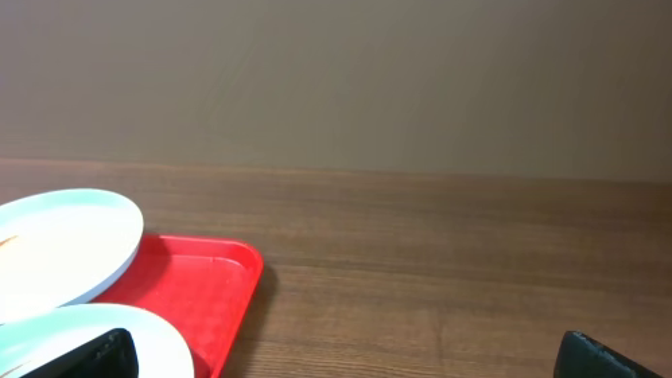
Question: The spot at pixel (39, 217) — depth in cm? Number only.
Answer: 45.3

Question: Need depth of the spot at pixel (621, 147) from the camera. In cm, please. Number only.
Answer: 57.9

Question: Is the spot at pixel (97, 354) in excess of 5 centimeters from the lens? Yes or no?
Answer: Yes

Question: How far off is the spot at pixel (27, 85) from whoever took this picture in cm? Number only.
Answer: 61.2

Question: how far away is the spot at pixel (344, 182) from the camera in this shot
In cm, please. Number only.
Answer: 58.6

